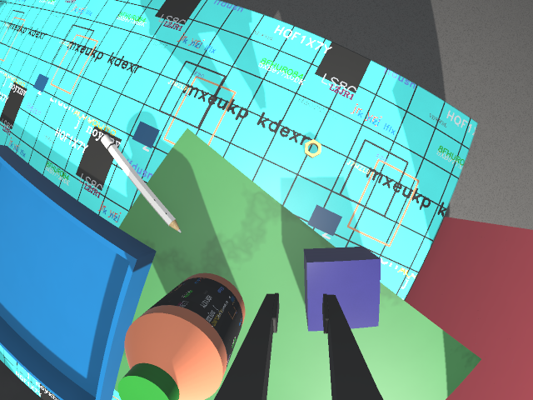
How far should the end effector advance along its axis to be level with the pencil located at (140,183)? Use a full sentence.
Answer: The remaining forward travel before the fingers are even with the pencil located at (140,183) is 0.109 m.
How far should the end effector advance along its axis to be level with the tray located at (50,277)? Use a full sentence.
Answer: The remaining forward travel before the fingers are even with the tray located at (50,277) is 0.071 m.
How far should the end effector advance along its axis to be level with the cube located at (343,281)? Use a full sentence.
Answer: The remaining forward travel before the fingers are even with the cube located at (343,281) is 0.050 m.
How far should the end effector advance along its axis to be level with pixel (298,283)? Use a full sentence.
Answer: The remaining forward travel before the fingers are even with pixel (298,283) is 0.089 m.
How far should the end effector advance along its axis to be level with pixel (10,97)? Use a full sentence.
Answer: The remaining forward travel before the fingers are even with pixel (10,97) is 0.153 m.
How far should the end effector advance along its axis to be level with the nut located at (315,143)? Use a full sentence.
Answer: The remaining forward travel before the fingers are even with the nut located at (315,143) is 0.130 m.
